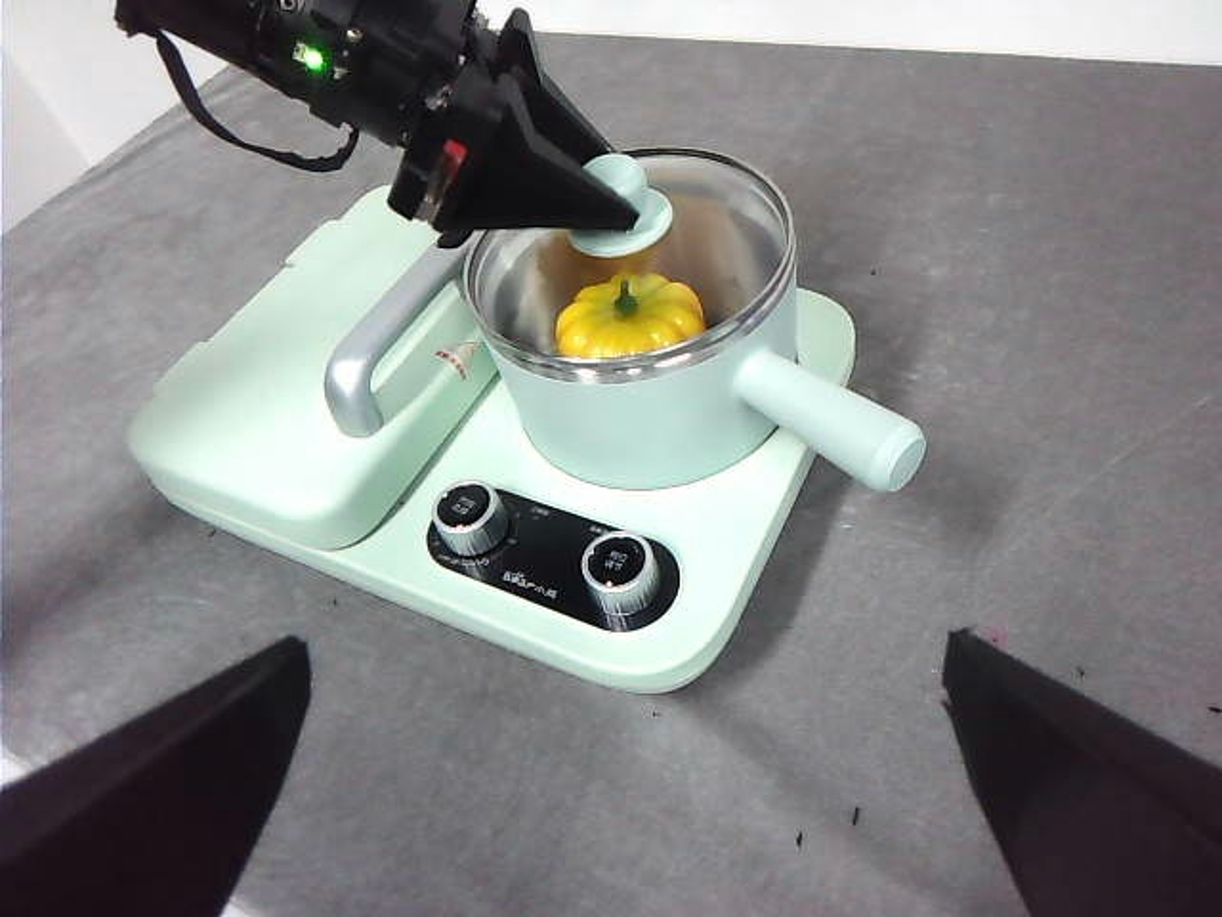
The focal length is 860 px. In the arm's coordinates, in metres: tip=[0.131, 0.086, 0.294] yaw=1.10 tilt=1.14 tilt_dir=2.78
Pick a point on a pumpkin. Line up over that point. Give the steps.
Pumpkin: at (631, 318)
Where the gripper would land: below the image
Offset right in the image ≈ -0.035 m
Offset up in the image ≈ 0.286 m
Image right, in the arm's axes = (cos(yaw), sin(yaw)) = (cos(1.10), sin(1.10)) = (0.454, 0.891)
Image up, in the arm's axes = (-sin(yaw), cos(yaw)) = (-0.891, 0.454)
Move = offset right * image right + offset up * image up = -0.035 * (0.454, 0.891) + 0.286 * (-0.891, 0.454) = (-0.271, 0.099) m
Target = tip + move = (0.131, 0.086) + (-0.271, 0.099) = (-0.140, 0.185) m
Length of the move = sqrt((-0.271)^2 + 0.099^2) = 0.289 m
Lined up to begin with (within 0.02 m)? 0.289 >= 0.02, so no
